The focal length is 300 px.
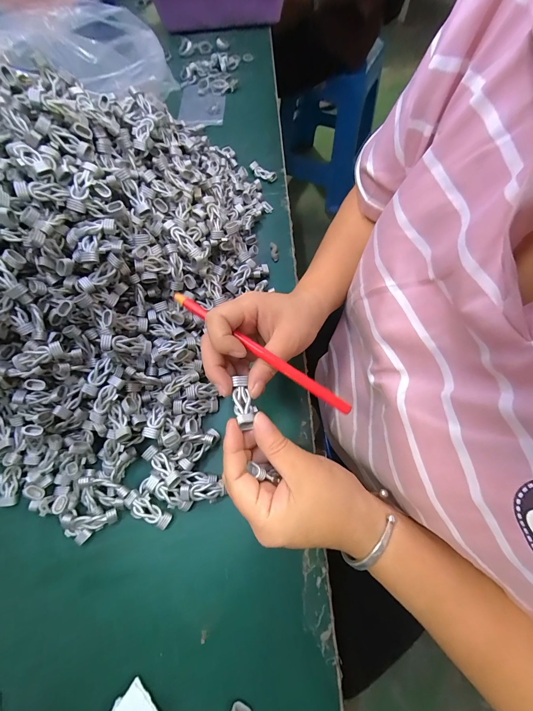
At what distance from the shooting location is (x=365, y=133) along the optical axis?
113.1 centimetres

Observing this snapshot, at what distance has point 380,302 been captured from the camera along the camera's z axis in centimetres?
23.0

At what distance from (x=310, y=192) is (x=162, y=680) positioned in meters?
1.47

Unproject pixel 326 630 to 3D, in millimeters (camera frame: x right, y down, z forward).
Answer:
(49, 227, 245)

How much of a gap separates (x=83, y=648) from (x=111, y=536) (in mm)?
80

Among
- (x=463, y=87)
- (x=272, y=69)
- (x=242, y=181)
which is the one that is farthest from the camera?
(x=272, y=69)

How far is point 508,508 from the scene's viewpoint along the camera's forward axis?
5.35 inches

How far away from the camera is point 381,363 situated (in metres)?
0.24

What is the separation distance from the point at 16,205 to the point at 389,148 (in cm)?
32.2

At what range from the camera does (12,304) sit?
0.27 m

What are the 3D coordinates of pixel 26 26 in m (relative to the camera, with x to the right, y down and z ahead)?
(-0.303, -0.416, 0.374)

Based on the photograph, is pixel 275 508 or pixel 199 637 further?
pixel 199 637

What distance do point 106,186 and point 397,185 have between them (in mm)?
259

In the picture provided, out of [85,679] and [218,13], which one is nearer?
[85,679]

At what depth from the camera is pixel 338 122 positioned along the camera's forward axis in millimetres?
1068

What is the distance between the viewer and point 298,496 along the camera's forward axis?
19.1 cm

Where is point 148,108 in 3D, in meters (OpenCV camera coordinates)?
(-0.132, -0.276, 0.330)

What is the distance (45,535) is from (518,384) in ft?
1.29

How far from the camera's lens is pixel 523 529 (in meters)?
0.13

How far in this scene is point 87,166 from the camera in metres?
0.27

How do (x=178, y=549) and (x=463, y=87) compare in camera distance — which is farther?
(x=178, y=549)

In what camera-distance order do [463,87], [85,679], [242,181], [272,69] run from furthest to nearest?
[272,69] > [242,181] > [85,679] > [463,87]

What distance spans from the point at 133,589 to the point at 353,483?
0.22 metres
